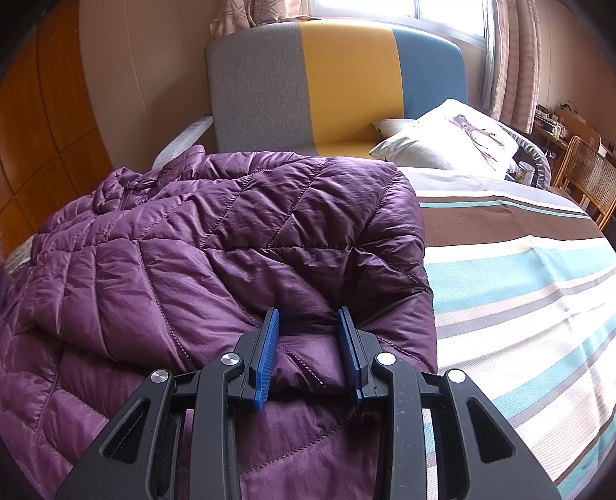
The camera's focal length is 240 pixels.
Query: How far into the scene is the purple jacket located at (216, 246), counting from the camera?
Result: Estimated at 13.7 cm.
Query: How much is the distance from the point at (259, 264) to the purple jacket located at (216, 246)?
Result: Roughly 3.2 cm.
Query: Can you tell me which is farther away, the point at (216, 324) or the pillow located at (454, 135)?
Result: It's the pillow located at (454, 135).
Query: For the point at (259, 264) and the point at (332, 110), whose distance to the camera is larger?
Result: The point at (332, 110), I'd say.
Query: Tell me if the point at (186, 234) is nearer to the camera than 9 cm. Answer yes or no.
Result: no
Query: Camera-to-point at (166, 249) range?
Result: 13.5 cm or so.
